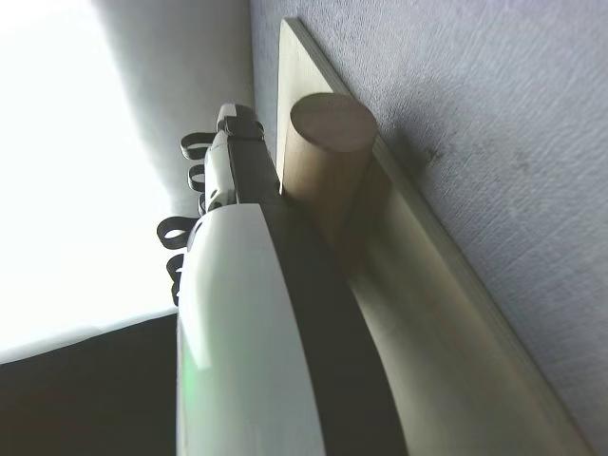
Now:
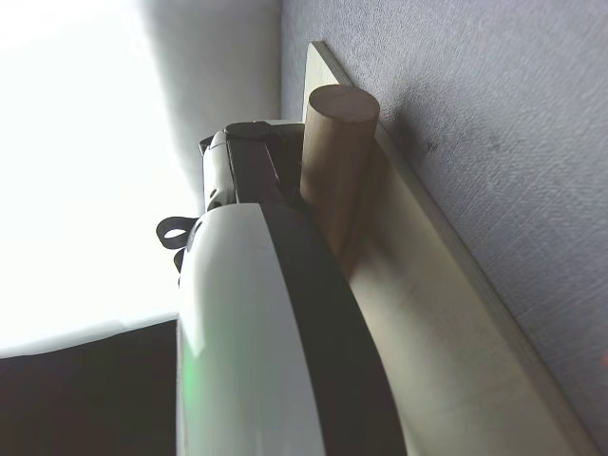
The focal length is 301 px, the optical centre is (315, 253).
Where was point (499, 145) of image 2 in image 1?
[528, 165]
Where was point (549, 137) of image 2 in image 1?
[603, 163]
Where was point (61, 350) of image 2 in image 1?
[37, 358]
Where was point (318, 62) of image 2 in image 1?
[294, 43]
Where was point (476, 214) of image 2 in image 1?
[493, 242]
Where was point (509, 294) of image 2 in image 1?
[532, 339]
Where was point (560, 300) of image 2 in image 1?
[601, 360]
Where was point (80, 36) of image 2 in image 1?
out of view
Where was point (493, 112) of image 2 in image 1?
[522, 122]
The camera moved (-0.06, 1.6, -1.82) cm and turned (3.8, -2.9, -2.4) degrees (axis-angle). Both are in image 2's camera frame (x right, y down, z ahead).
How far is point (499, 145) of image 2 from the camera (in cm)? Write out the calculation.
Match in image 1: (528, 165)
Lens distortion: too large to triangulate
Depth by eye ~ 7.8 cm
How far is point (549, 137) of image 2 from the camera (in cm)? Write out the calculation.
Match in image 1: (603, 163)
Lens distortion: too large to triangulate
Depth by eye ~ 6.5 cm
